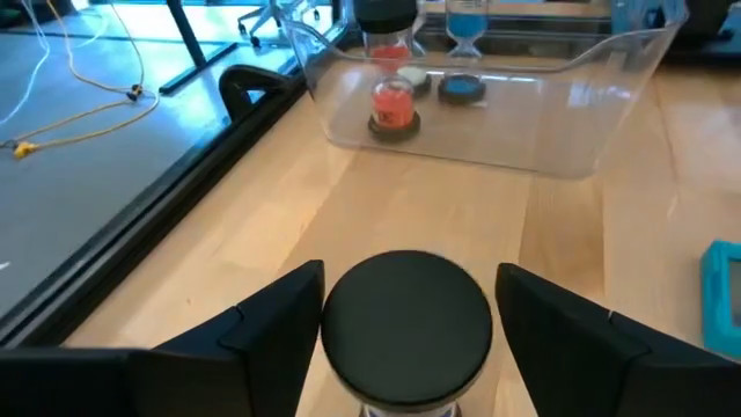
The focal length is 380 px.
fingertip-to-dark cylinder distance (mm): 14
